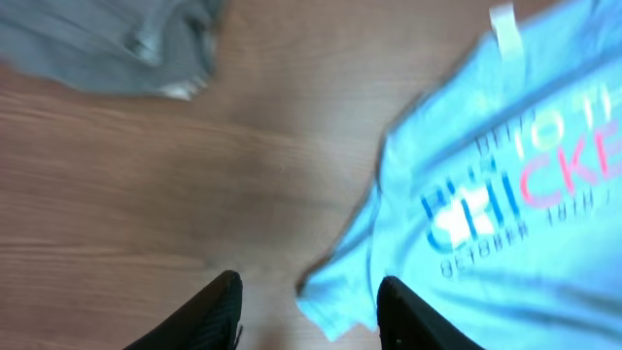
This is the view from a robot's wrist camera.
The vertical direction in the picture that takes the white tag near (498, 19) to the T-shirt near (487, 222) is down.
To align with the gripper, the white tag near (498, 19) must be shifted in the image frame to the left.
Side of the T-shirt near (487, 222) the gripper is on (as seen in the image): left
